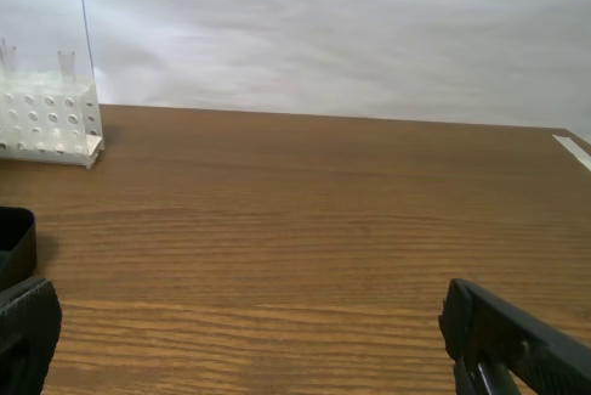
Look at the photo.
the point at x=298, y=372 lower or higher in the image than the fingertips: lower
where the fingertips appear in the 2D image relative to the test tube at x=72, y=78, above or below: below
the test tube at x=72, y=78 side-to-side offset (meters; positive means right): -0.230
